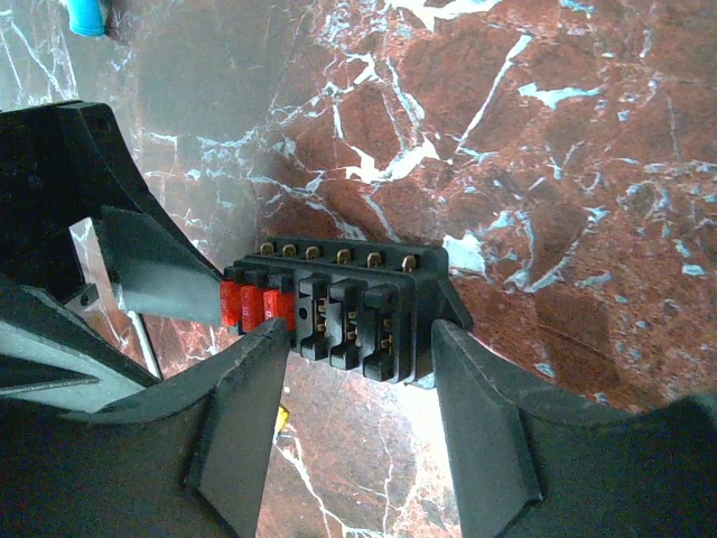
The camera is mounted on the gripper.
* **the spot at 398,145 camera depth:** 16.1 cm.
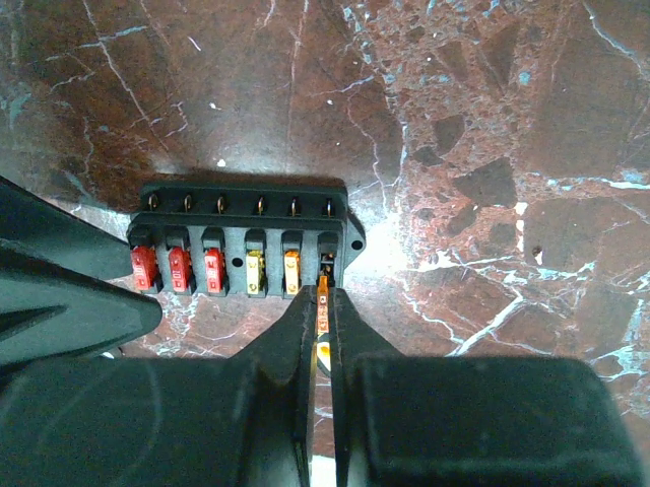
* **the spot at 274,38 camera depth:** 15.2 cm.
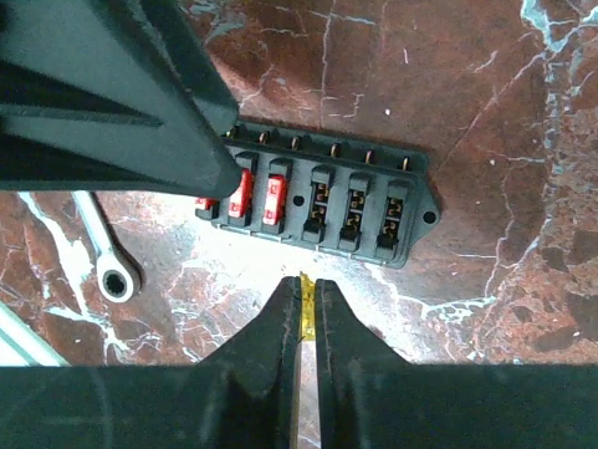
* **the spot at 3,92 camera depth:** 11.9 cm.
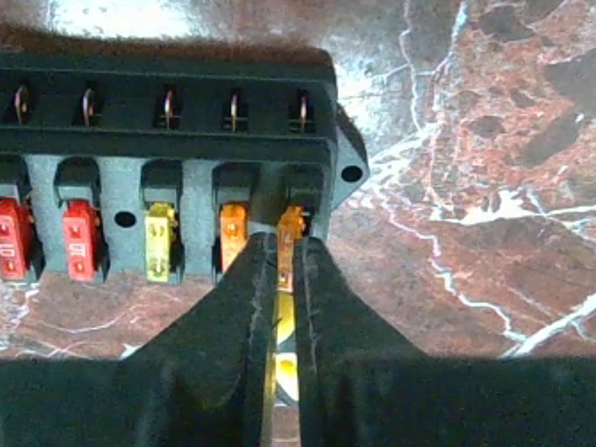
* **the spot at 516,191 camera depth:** 18.9 cm.
